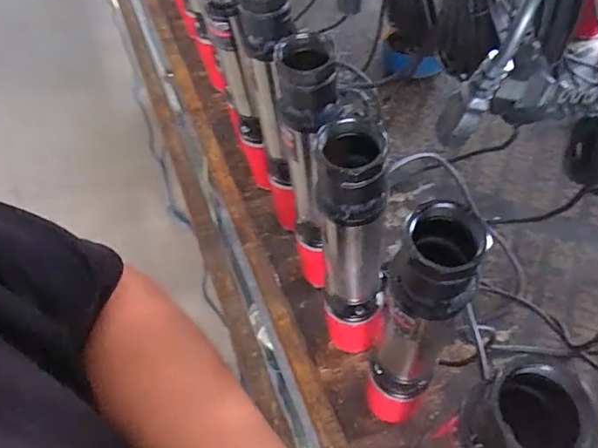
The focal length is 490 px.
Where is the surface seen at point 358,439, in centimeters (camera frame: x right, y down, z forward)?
(8.2, 28.9, 66.7)

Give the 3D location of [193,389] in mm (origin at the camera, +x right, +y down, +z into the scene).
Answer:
(-71, 112, 342)

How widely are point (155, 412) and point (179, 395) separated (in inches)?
0.68

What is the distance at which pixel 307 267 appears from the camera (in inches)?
29.04

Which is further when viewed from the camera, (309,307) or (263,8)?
(309,307)

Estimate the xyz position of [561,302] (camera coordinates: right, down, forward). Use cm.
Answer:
(40.0, 11.9, 72.6)

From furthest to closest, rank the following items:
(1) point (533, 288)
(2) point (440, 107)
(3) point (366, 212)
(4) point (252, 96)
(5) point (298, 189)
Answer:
(2) point (440, 107) → (1) point (533, 288) → (4) point (252, 96) → (5) point (298, 189) → (3) point (366, 212)

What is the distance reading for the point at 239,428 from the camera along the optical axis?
1.090 ft

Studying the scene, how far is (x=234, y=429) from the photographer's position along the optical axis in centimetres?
33.1

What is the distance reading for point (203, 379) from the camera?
348 mm

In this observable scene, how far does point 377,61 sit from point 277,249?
41.5cm

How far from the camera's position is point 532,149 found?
2.879ft

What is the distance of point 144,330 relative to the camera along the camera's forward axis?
1.175ft

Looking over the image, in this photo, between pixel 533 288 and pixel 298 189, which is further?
pixel 533 288

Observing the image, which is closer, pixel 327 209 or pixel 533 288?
pixel 327 209

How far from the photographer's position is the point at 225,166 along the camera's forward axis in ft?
3.036

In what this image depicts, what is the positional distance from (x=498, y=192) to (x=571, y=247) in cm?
14.7

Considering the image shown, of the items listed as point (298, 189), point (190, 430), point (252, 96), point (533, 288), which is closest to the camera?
point (190, 430)

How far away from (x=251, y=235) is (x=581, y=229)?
556mm

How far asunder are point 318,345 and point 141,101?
1751mm

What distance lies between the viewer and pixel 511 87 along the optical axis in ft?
0.891

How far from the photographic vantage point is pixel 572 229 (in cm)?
78.5

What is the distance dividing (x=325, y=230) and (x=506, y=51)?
0.787ft
